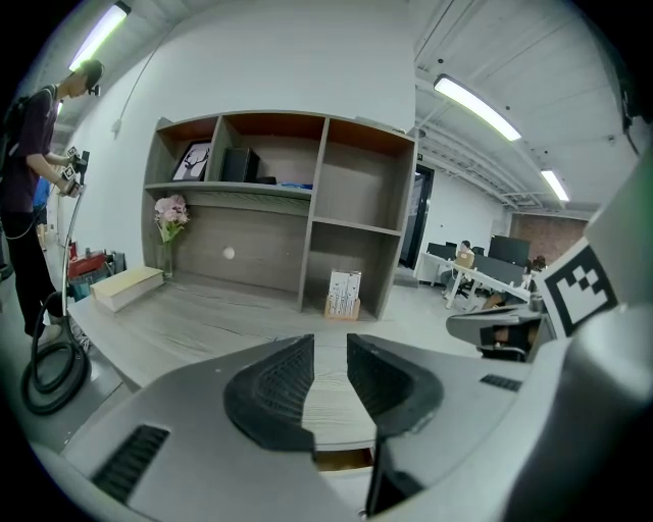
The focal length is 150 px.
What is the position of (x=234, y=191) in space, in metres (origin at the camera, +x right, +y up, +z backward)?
(-0.294, 0.212, -0.409)

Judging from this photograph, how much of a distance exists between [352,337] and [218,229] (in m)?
0.598

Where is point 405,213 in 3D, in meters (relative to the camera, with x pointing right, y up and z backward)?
(0.210, 0.128, -0.391)

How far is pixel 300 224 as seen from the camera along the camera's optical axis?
19.89 inches

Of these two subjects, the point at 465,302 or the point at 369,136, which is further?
the point at 465,302

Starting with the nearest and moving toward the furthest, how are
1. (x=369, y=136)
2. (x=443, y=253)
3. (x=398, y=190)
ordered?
(x=369, y=136)
(x=398, y=190)
(x=443, y=253)

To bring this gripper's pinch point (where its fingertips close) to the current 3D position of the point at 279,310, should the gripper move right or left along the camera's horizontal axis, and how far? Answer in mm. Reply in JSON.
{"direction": "left", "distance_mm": 155}

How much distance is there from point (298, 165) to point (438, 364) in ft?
1.849

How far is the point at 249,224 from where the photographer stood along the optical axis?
496 mm

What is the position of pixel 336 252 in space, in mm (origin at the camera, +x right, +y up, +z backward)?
(24, 26, -535)

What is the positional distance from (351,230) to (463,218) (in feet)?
12.637

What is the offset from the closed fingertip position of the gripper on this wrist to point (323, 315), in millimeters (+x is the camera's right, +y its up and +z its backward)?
(-24, -112, -330)

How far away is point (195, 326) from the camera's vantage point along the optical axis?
275 millimetres

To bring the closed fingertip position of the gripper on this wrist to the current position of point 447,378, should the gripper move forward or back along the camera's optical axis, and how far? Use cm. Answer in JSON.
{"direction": "back", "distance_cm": 7.2}

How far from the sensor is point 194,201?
1.440 ft

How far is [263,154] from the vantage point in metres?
0.440

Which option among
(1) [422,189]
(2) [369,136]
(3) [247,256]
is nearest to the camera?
(2) [369,136]

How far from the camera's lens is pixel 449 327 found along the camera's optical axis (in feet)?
0.559

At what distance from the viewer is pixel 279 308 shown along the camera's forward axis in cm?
43.6

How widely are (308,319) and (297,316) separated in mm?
33

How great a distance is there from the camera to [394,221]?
44.9 centimetres

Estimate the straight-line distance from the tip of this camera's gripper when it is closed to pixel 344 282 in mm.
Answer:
341

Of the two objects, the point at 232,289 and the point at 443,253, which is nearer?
the point at 232,289

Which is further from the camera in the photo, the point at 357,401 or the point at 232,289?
the point at 232,289

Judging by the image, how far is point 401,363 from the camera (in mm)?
56

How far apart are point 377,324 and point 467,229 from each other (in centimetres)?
401.9

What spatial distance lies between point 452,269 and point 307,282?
10.375 ft
